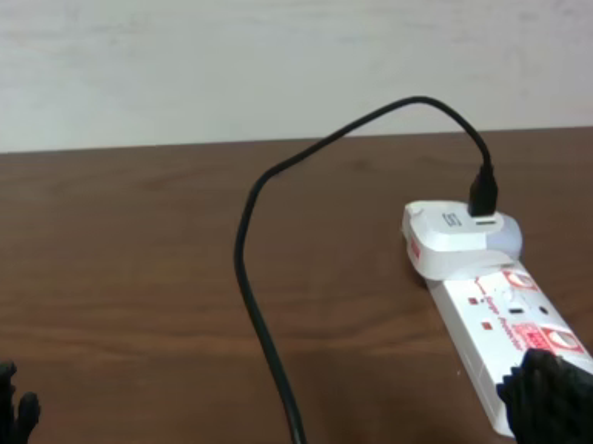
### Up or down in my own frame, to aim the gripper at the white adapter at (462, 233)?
down

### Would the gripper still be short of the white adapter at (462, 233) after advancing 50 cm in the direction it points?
no

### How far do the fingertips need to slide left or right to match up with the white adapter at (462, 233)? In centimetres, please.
13.8 cm to the right

